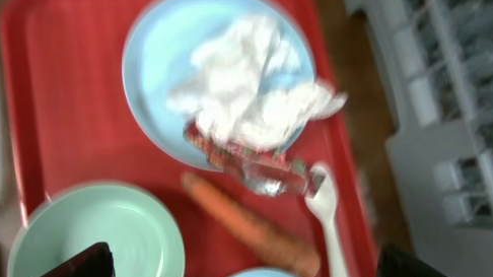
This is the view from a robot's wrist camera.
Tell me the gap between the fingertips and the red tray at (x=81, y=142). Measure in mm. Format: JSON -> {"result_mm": 249}
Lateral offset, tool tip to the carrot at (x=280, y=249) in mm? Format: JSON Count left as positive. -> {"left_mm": -29}
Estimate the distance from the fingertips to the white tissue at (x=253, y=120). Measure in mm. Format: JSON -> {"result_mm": 211}
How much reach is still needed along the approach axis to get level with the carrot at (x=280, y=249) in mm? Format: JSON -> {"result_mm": 144}
